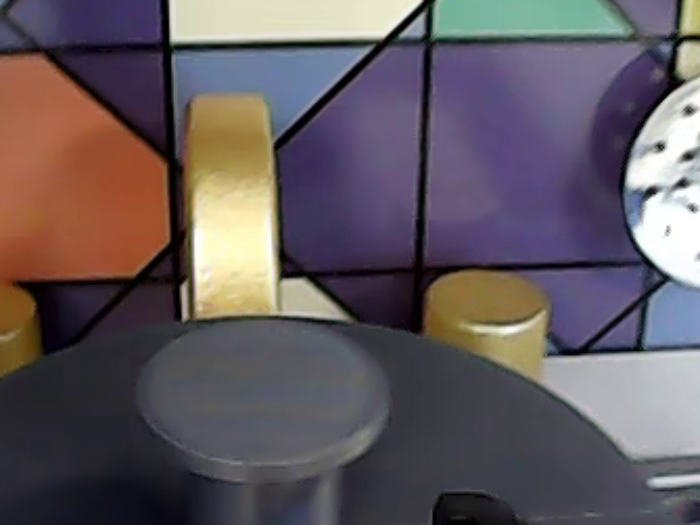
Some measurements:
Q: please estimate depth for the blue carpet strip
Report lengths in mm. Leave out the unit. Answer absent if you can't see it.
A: absent
Q: Which is closer to where the photo was taken from, the tiled wall located at [561, 166] or the spot at pixel [253, 233]? Answer absent if you can't see it.
A: spot at pixel [253, 233]
Q: From this vantage point, how far off is the gold faucet in mm? Leave out the unit. Answer absent if you can't see it.
A: 214
